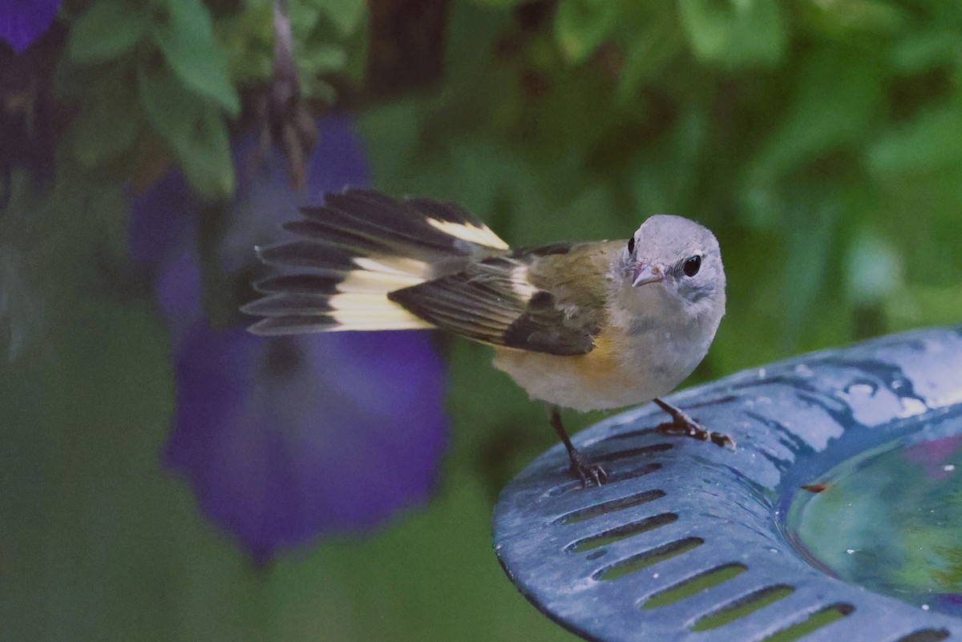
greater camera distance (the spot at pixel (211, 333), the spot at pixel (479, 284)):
The spot at pixel (211, 333)
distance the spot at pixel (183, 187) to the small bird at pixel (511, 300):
10 cm
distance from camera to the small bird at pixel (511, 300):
36 cm
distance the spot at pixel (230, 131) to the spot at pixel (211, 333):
6 cm
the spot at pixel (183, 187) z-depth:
41 cm
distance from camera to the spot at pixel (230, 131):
41 cm
